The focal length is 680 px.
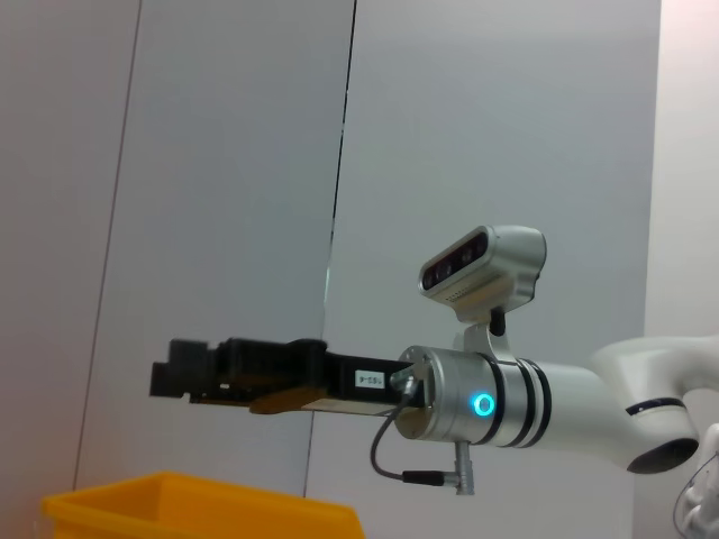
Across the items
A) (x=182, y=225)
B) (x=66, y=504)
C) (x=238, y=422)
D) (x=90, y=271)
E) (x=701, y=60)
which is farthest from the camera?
(x=701, y=60)

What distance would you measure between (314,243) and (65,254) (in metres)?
0.412

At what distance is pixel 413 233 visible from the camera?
0.915m

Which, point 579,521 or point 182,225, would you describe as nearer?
point 182,225

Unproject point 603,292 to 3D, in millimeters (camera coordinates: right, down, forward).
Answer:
(300, 24, 822)

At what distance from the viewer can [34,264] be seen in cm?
52.1

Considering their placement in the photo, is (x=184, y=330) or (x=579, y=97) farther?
(x=579, y=97)

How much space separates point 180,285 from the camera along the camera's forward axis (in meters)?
0.677

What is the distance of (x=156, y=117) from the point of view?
635 mm

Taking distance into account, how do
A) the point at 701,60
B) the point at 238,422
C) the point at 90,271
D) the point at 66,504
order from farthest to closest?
1. the point at 701,60
2. the point at 238,422
3. the point at 90,271
4. the point at 66,504

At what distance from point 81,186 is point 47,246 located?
0.190 feet

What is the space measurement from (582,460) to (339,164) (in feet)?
1.629

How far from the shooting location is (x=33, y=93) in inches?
20.16

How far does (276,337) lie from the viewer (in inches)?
33.42

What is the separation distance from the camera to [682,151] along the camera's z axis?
2.476 meters

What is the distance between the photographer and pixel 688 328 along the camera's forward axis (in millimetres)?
2434

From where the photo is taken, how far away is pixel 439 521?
851 mm

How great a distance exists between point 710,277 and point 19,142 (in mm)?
2434

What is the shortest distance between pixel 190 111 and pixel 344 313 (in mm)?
369

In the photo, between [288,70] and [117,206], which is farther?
[288,70]

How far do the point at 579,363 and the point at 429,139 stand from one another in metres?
0.348

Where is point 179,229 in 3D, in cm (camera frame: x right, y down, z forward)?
(-16.9, -4.2, 67.1)

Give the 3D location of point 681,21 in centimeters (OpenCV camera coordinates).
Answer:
(110.0, -83.9, 230.7)
